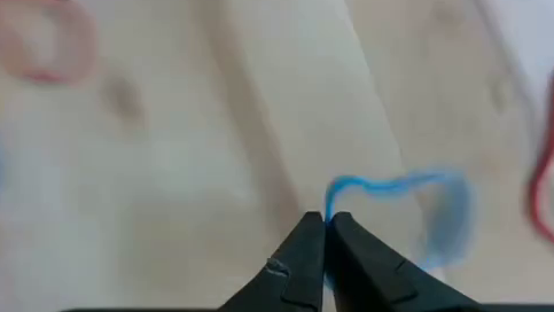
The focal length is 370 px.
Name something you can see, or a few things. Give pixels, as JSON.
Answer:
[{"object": "blue rubber band", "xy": [419, 195]}]

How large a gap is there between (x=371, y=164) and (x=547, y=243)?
78mm

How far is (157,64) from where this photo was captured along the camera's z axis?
14.5 cm

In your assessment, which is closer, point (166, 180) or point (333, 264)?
point (333, 264)

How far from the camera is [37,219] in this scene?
14.3 cm

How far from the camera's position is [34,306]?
0.14 meters

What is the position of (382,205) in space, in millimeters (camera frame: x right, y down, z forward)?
(41, 19, 142)

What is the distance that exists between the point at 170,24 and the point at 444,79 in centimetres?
10.9

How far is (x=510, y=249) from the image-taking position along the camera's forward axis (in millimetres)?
141

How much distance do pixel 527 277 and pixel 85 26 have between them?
0.649 ft

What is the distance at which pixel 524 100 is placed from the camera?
0.473 feet

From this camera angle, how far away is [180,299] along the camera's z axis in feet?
0.46

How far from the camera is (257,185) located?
0.470 feet

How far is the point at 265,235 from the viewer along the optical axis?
0.14 m

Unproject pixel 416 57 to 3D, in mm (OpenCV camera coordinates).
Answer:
(55, -39, 145)

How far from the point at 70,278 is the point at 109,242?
2.0 cm

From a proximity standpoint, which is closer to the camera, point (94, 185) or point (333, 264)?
point (333, 264)
